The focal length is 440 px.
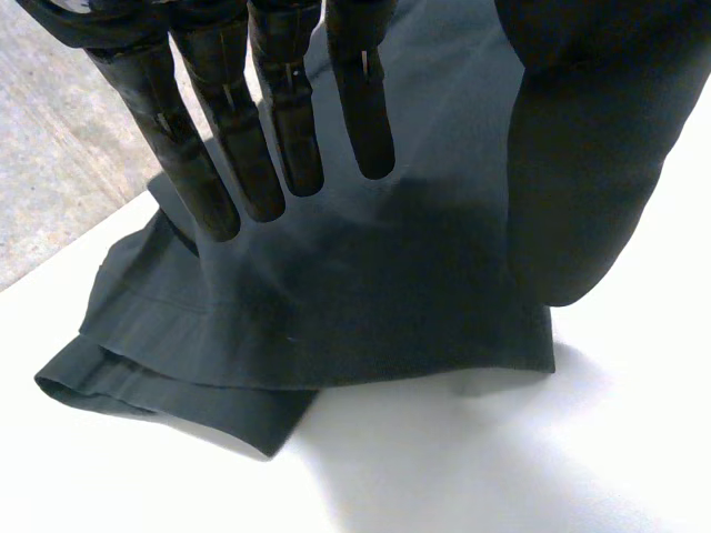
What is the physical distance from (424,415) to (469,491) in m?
0.047

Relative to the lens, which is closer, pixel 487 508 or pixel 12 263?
pixel 487 508

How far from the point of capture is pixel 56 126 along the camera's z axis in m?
0.604

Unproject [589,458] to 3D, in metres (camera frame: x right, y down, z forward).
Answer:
(0.113, 0.091, 0.209)

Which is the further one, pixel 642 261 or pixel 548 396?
pixel 642 261

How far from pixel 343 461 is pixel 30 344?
15.82 inches

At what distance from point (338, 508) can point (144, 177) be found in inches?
24.58

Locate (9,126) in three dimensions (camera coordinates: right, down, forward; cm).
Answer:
(-46.1, -19.2, 57.4)

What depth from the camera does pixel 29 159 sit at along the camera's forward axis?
0.592 metres

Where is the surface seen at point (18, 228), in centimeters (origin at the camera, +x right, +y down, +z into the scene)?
(-46.8, -5.8, 59.8)

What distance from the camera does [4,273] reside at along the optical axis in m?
0.598

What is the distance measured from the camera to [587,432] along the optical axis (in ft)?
0.713

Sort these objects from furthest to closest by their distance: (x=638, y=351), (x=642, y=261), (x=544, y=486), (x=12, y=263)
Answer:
1. (x=12, y=263)
2. (x=642, y=261)
3. (x=638, y=351)
4. (x=544, y=486)

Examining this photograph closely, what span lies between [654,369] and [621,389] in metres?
0.022

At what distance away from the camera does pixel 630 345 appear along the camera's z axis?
0.243m

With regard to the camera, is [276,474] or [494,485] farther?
[276,474]

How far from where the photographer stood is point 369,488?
0.233m

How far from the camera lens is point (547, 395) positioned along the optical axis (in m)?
0.237

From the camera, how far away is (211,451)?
281 mm

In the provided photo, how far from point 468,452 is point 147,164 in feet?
2.145

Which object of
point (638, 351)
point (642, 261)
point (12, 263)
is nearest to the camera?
point (638, 351)

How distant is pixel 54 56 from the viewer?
0.590m

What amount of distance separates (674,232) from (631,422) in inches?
5.84
